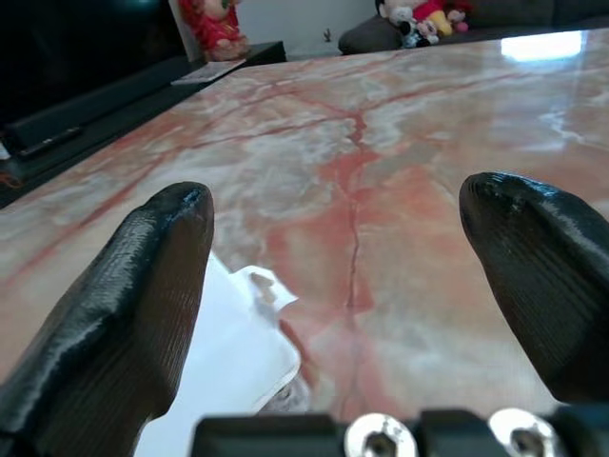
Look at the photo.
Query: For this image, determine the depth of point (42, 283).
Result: ~29.8 centimeters
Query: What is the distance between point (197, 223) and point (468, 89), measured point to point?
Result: ~45.8 centimeters
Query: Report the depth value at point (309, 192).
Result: ~32.8 centimeters
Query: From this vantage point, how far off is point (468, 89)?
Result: ~45.4 centimeters
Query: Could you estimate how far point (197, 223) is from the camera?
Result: ~8.6 centimeters
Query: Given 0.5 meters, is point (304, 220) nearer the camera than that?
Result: Yes
